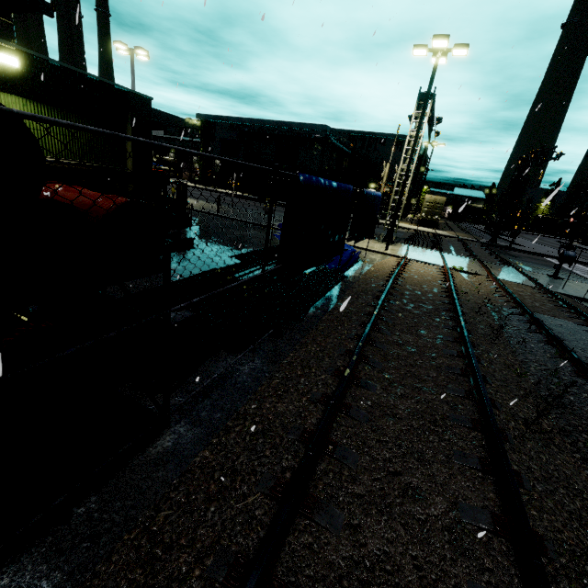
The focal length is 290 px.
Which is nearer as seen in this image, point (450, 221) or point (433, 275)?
point (433, 275)

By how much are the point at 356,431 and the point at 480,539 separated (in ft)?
4.99

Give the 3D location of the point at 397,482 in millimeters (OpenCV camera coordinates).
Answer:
(1138, 2078, 3236)

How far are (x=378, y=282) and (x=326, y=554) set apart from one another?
29.5 ft

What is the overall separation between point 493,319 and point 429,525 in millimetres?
8102

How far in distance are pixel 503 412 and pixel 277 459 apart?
3748 millimetres

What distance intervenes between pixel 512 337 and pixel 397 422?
19.4 ft

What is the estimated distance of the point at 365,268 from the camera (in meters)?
13.0

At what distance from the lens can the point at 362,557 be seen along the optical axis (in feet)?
8.28

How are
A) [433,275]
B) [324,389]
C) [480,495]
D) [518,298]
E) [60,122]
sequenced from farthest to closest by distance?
[433,275]
[518,298]
[324,389]
[480,495]
[60,122]

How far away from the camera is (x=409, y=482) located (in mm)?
3260

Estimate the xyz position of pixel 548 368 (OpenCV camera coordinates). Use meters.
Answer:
(5.60, 1.64, 6.46)

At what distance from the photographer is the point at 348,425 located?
3.90 meters

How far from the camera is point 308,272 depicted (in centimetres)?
1007

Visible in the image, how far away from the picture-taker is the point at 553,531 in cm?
298

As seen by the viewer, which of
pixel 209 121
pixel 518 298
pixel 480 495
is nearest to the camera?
pixel 480 495

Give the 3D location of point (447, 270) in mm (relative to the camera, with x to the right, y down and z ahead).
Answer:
(7234, -1101, 13820)

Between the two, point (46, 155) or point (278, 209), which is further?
point (278, 209)

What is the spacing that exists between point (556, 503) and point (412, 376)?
2.30 m

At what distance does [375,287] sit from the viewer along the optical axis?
32.9 feet

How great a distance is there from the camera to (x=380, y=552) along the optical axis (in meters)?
2.58

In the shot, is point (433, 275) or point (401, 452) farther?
point (433, 275)

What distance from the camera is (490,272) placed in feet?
50.5
